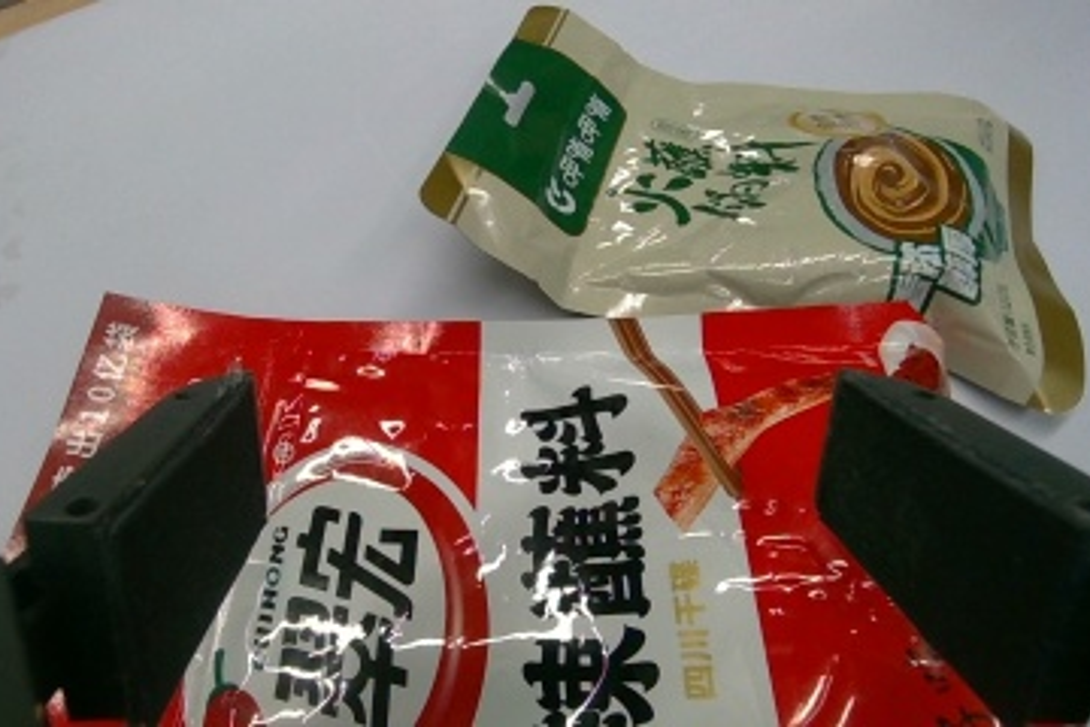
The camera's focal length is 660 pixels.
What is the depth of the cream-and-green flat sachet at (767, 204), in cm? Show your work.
True span: about 17.3 cm
Opposite edges: (454, 134), (1048, 268)
Span in pixels = sqrt((1048 - 454)^2 + (268 - 134)^2) = 609 px
Distance from the camera = focal length * true span / span in pixels = 660 * 17.3 / 609 = 18.7 cm
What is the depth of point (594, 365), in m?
0.170
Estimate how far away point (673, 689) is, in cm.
12.7
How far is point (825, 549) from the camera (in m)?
0.129
